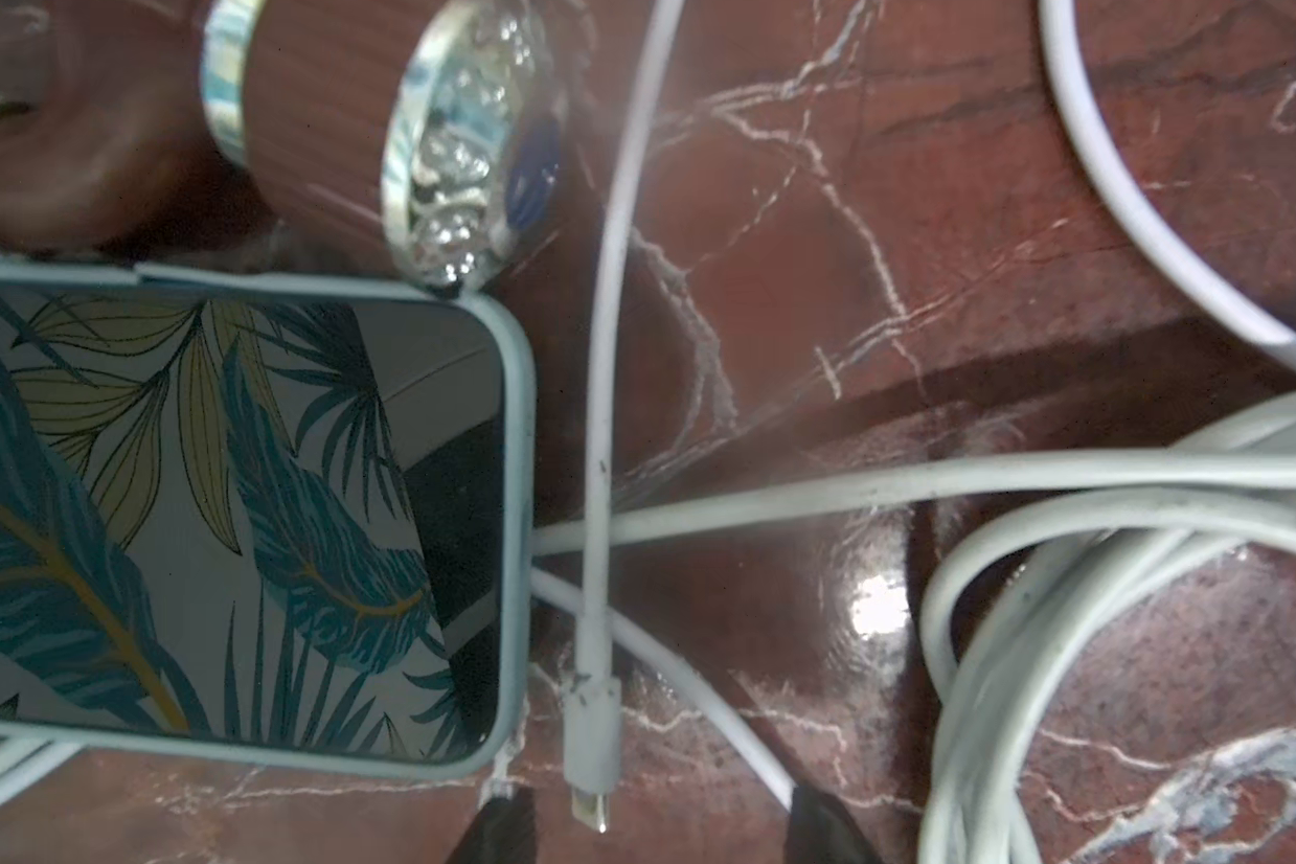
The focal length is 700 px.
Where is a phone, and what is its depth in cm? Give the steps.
Pixel: (146, 508)
Opposite edges: (72, 739), (105, 266)
Apparent span = √((105 - 72)² + (739 - 266)²) = 474 px
True span ≈ 7.3 cm
Depth = focal length · true span / apparent span = 700 · 7.3 / 474 = 10.8 cm
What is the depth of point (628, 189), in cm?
11.3
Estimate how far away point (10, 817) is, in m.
0.147
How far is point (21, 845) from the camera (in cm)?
14.8
